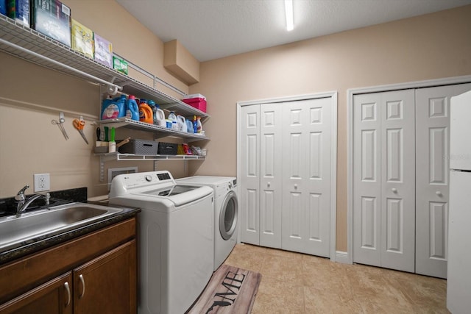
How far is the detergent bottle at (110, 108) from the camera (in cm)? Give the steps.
Edges: (109, 97), (109, 119)
Physical size ~ 18.8 cm
Size in pixels = 119 - 97 = 22 px
Focal length ~ 180 px
Depth = focal length * physical size / size in pixels = 180 * 18.8 / 22 = 153.8 cm
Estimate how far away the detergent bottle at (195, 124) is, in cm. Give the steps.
Edges: (195, 115), (195, 133)
Physical size ~ 25.1 cm
Size in pixels = 133 - 115 = 18 px
Depth = focal length * physical size / size in pixels = 180 * 25.1 / 18 = 251.0 cm
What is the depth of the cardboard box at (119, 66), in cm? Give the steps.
Edges: (113, 55), (127, 74)
Physical size ~ 21.3 cm
Size in pixels = sqrt((127 - 113)**2 + (74 - 55)**2) = 24 px
Depth = focal length * physical size / size in pixels = 180 * 21.3 / 24 = 159.8 cm
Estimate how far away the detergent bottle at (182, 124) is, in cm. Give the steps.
Edges: (180, 115), (183, 132)
Physical size ~ 21.4 cm
Size in pixels = sqrt((183 - 180)**2 + (132 - 115)**2) = 17 px
Depth = focal length * physical size / size in pixels = 180 * 21.4 / 17 = 226.6 cm
